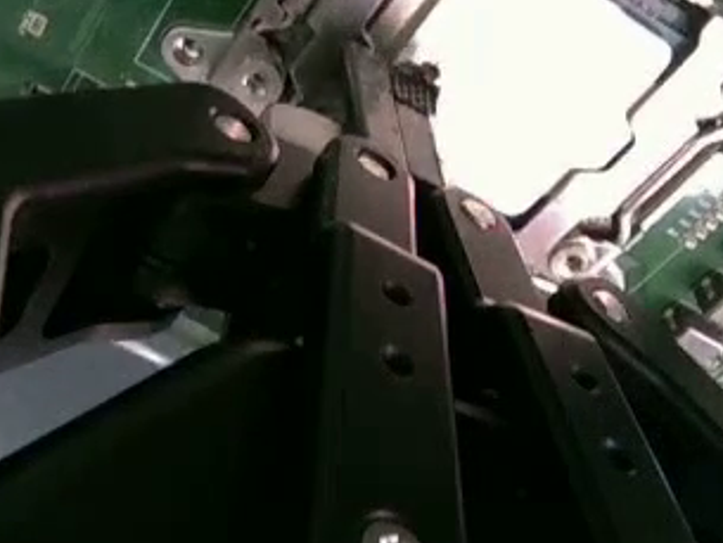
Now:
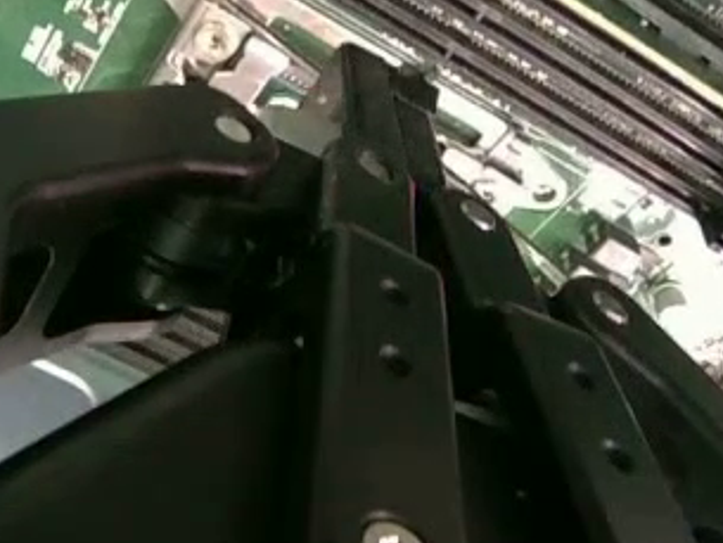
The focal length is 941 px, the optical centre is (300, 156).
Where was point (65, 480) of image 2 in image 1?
on the gripper
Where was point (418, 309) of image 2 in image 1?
on the gripper
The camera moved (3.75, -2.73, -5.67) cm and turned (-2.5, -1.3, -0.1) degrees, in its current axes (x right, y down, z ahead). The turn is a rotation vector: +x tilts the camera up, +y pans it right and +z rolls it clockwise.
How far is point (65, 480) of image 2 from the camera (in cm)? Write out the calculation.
In image 1: it moves with the camera, so can't triangulate
Depth ≈ 6.6 cm
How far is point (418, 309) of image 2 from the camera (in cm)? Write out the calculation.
In image 1: it moves with the camera, so can't triangulate
Depth ≈ 9.2 cm
